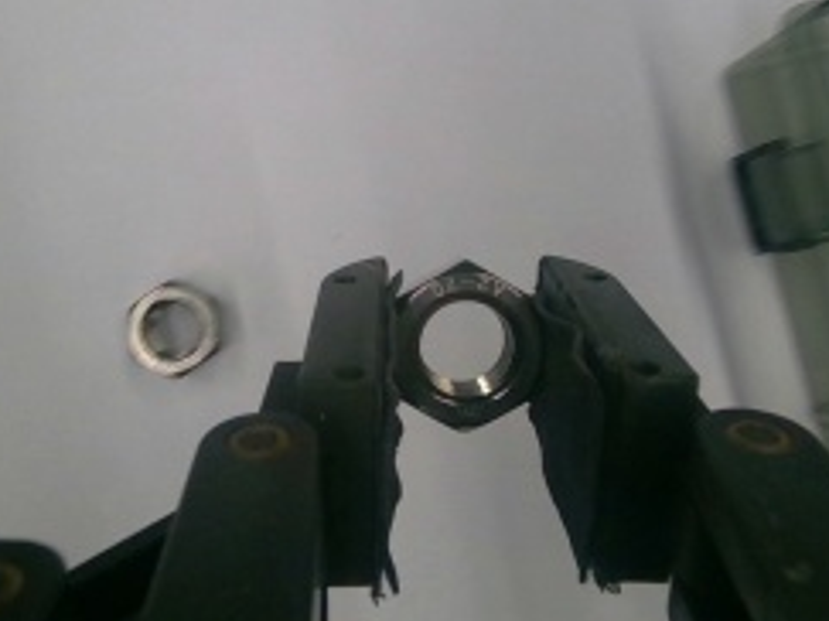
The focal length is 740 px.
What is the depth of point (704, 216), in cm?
20.0
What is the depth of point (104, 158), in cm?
18.6
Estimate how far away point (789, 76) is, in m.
0.17
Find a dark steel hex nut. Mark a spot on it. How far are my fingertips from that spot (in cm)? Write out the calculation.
Where the fingertips would meet: at (456, 312), depth ~ 11.2 cm
Dark steel hex nut: at (462, 400), depth ~ 9.3 cm
Forward = object depth - fingertip depth = 9.3 - 11.2 = -1.9 cm
Right of the fingertips ~ -0.1 cm
Down from the fingertips ~ 1.0 cm
Distance = sqrt(forward**2 + right**2 + down**2) = sqrt((-1.9)**2 + (-0.1)**2 + 1.0**2) = 2.1 cm
